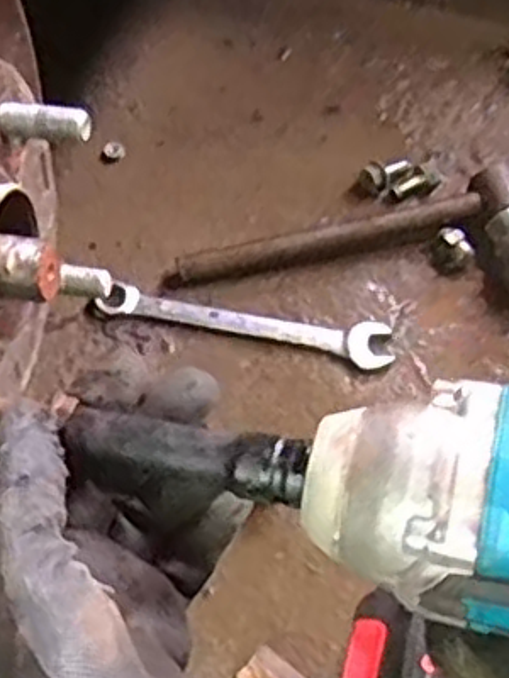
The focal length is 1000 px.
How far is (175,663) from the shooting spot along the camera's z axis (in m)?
0.317

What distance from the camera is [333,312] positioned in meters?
0.687

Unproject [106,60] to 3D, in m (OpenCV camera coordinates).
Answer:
(-0.120, -0.225, 0.800)

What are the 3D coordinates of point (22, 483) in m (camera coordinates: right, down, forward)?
(-0.065, 0.041, 0.280)

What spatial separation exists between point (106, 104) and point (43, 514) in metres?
0.554

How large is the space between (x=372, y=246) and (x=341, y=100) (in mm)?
141

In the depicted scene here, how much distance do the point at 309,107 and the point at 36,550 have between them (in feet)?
1.861

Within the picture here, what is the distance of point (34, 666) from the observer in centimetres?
24.8

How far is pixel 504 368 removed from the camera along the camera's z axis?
0.654 meters

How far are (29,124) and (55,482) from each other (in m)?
0.125

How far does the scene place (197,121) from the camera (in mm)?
768

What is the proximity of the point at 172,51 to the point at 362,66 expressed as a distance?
0.152 m

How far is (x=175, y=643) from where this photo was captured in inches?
12.73

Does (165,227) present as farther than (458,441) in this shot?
Yes

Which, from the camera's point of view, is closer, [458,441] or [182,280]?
[458,441]

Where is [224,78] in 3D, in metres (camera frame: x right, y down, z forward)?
(-0.023, -0.204, 0.776)

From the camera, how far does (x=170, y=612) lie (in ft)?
1.073

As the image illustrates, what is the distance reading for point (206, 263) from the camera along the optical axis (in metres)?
0.690

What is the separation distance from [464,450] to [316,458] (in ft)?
0.135

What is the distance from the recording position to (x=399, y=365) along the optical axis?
66.0cm
